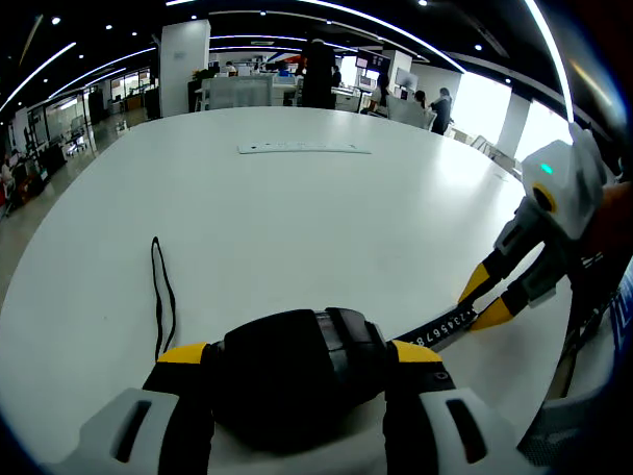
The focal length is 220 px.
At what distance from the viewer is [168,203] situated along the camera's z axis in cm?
24.2

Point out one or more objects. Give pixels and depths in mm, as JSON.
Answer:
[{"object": "black tape measure case", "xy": [298, 372], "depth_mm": 67}]

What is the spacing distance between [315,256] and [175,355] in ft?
0.513

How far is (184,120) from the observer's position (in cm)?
61.3

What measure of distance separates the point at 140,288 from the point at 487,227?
54.0 cm

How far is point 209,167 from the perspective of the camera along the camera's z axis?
328 millimetres

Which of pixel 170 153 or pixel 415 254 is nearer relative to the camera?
pixel 415 254

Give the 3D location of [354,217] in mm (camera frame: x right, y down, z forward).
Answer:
(48, -26, 275)

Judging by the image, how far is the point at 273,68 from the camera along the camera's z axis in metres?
4.499

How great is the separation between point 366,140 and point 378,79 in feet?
10.286

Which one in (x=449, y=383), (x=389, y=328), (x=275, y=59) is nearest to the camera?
(x=449, y=383)

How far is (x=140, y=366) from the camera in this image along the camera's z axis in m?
0.101

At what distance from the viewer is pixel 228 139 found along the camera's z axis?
0.445 metres

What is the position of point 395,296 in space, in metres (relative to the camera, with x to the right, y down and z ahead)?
(0.074, 0.054, 0.191)

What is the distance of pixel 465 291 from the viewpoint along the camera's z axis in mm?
184

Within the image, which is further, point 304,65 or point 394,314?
point 304,65

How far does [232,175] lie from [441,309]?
33.1 cm

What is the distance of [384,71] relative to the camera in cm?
282.4
